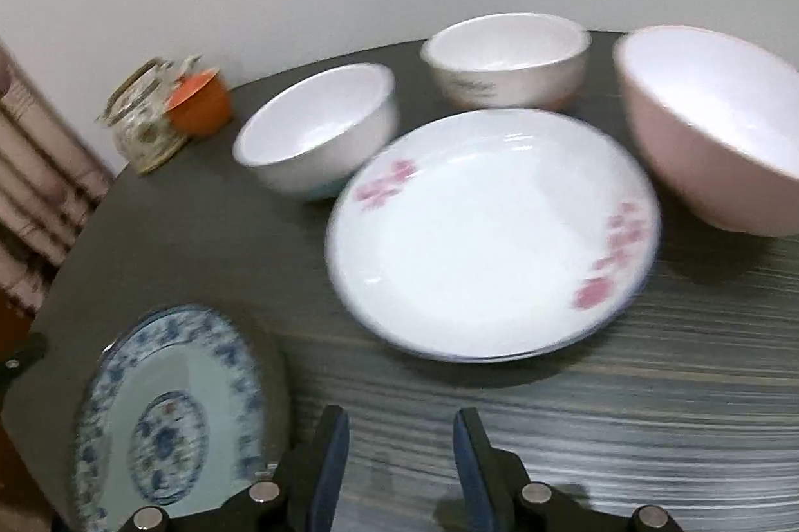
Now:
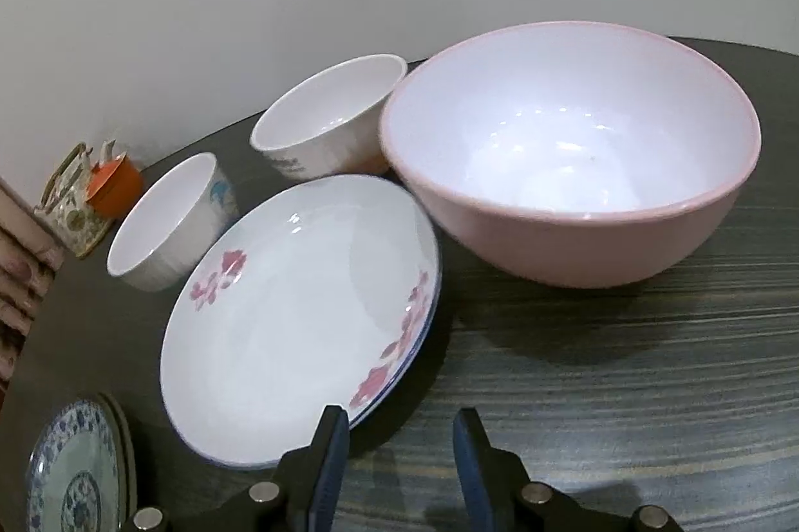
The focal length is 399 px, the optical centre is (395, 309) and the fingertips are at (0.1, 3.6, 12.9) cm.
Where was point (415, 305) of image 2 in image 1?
[622, 230]
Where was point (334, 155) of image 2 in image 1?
[526, 90]
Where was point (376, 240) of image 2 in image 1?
[568, 171]
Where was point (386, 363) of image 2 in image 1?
[604, 275]
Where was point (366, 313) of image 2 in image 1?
[567, 231]
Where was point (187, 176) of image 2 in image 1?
[349, 79]
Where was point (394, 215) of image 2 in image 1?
[586, 151]
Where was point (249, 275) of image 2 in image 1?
[423, 185]
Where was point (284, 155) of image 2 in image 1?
[479, 78]
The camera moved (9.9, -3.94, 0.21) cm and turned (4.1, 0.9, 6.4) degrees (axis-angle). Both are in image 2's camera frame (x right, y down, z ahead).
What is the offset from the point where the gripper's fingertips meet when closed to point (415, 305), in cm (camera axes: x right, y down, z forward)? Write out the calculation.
Match in image 1: (622, 230)
Lens distortion: too large to triangulate
Depth by eye ≈ 17.9 cm
Right of the camera = (x − centre x) × depth ÷ focal length = (415 − 395) × 17.9 ÷ 399 = 0.9 cm
Down from the camera = (y − centre y) × depth ÷ focal length = (305 − 309) × 17.9 ÷ 399 = -0.2 cm
Offset = (right, down, depth) − fingertips = (0.9, -0.2, 17.9) − (0.1, 3.6, 12.9) = (0.8, -3.8, 5.0) cm
Between the fingers? no
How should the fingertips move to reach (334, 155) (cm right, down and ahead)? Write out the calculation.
Match in image 1: (526, 90)
Lens distortion: too large to triangulate
Depth by eye ≈ 22.0 cm
Right of the camera ≈ -3.6 cm
Down from the camera ≈ -9.1 cm
Offset = (right, down, depth) − fingertips = (-3.6, -9.1, 22.0) − (0.1, 3.6, 12.9) = (-3.7, -12.7, 9.1) cm
Between the fingers? no
